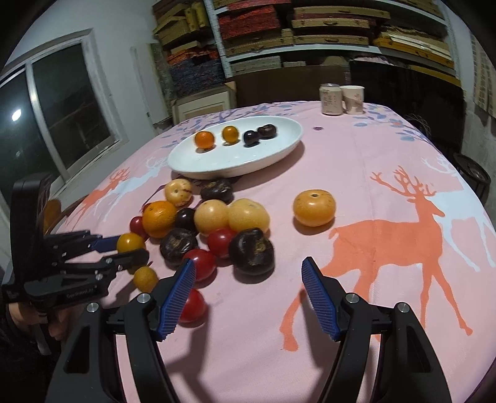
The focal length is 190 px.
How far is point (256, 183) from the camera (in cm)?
26.6
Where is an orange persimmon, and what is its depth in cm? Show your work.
Location: (314, 208)
Edge pixels: (292, 209), (336, 207)
Span in pixels = √((336 − 292)² + (209 − 207)²) = 44 px
Physical span ≈ 4.3 cm
Distance = focal length × physical span / span in pixels = 190 × 4.3 / 44 = 18.6 cm
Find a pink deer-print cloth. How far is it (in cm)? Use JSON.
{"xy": [387, 232], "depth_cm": 15.4}
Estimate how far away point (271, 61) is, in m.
1.093
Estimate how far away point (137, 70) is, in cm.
108.4
